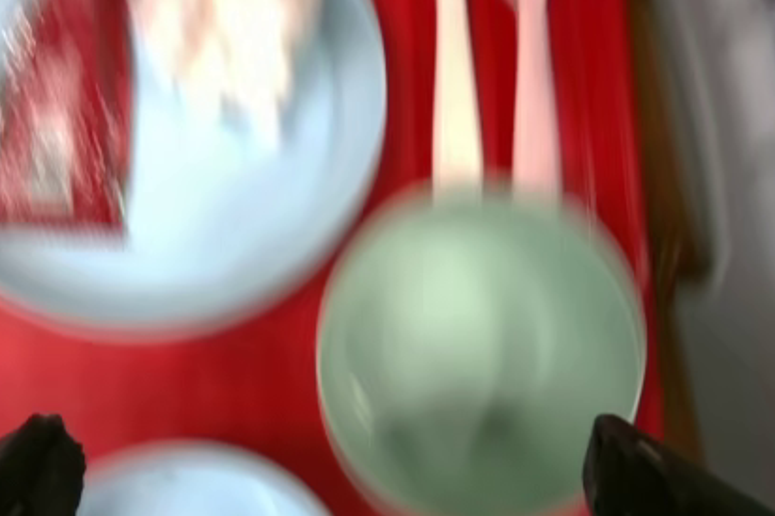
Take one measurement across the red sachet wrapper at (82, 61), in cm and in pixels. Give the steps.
Real size ≈ 4.6 cm
Endpoints: (4, 55), (129, 65)
Size in the image = √((129 − 4)² + (65 − 55)²) = 125 px
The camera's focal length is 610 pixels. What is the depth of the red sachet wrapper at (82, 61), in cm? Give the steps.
Depth = focal length × real size ÷ size in the image = 610 × 4.6 ÷ 125 = 22.4 cm
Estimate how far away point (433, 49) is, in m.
0.255
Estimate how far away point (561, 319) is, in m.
0.241
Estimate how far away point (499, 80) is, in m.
0.257
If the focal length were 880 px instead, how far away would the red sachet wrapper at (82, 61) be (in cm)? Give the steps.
Depth = focal length × real size ÷ size in the image = 880 × 4.6 ÷ 125 = 32.4 cm
